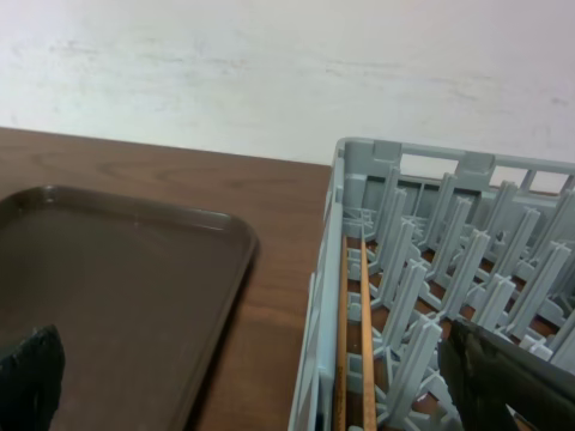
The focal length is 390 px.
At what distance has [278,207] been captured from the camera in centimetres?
48.9

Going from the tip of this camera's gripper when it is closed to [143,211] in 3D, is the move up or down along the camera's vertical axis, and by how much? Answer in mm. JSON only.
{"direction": "up", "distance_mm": 39}

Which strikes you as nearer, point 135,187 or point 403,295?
point 403,295

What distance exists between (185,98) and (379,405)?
19.37 inches

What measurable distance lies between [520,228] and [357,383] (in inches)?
8.33

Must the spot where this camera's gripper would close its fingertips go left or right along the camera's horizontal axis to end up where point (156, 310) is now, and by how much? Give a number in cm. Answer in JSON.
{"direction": "left", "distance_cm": 10.0}

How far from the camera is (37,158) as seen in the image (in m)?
0.539

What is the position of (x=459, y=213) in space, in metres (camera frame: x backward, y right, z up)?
(-0.363, 0.151, 0.002)

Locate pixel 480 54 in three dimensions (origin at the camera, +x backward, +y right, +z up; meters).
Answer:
(-0.527, 0.248, 0.208)

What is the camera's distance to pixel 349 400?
0.259 m

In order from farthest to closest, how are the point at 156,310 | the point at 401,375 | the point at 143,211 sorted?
the point at 143,211
the point at 156,310
the point at 401,375

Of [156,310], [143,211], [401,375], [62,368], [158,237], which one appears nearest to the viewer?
[62,368]

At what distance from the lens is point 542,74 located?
532mm

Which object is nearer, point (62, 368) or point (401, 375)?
point (62, 368)

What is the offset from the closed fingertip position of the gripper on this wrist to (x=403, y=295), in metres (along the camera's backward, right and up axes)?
(-0.177, 0.087, -0.019)

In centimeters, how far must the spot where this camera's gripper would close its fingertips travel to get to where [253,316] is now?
24.0

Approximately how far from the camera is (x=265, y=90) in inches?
22.29

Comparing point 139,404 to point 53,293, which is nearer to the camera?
point 139,404

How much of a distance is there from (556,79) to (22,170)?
2.374ft

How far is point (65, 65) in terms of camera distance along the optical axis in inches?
22.38

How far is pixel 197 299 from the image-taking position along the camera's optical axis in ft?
1.101

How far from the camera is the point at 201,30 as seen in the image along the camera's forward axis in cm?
53.2

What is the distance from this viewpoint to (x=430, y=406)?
269 mm

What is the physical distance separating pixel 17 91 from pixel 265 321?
58.7 centimetres

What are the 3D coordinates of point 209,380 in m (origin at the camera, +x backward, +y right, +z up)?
(-0.272, -0.056, -0.117)

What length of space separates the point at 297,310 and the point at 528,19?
1.512ft

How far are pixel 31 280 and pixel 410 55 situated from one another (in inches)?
20.46
